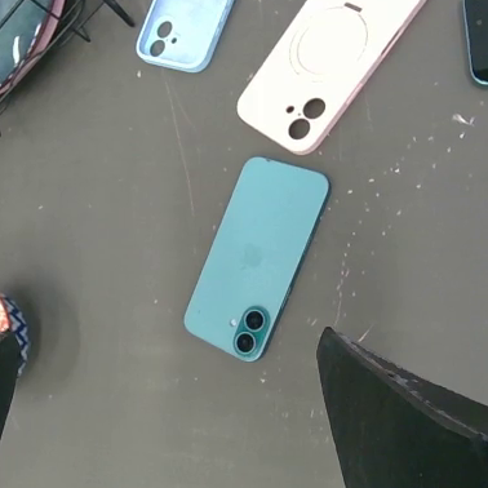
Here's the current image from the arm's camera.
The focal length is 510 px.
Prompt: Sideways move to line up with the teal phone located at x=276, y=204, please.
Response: Right 7.6 cm

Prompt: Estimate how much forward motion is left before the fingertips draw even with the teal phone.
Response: 20.0 cm

